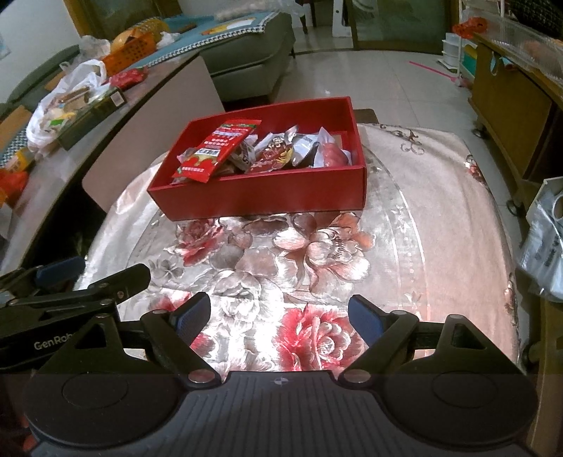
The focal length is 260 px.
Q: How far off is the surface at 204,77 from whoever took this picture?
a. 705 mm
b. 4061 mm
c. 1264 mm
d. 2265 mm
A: a
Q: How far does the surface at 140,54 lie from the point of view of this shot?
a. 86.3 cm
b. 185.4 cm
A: a
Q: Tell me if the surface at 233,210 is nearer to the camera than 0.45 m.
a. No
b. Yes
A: b
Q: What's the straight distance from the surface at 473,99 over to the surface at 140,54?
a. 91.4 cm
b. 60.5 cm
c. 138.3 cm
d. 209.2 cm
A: c
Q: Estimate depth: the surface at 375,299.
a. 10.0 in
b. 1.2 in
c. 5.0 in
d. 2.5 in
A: a
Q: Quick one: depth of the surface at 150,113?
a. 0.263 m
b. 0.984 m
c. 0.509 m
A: c
